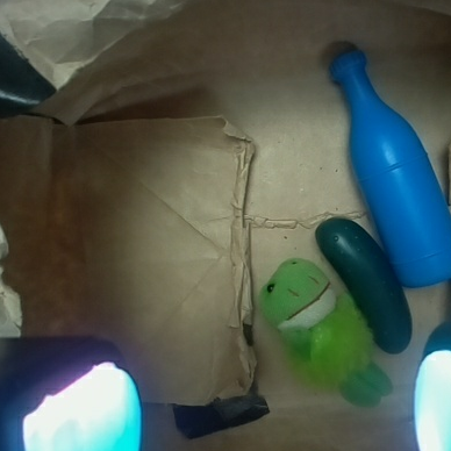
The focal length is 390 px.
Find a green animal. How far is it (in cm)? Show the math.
Location: (328, 337)
Edge pixels: (283, 263), (364, 406)
Span in pixels = sqrt((364 - 283)^2 + (406 - 263)^2) = 164 px
Real span: about 7.5 cm
Distance from the camera = focal length * real span / span in pixels = 390 * 7.5 / 164 = 17.8 cm
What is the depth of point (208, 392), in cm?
20.1
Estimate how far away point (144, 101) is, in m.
0.19
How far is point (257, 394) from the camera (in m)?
0.20
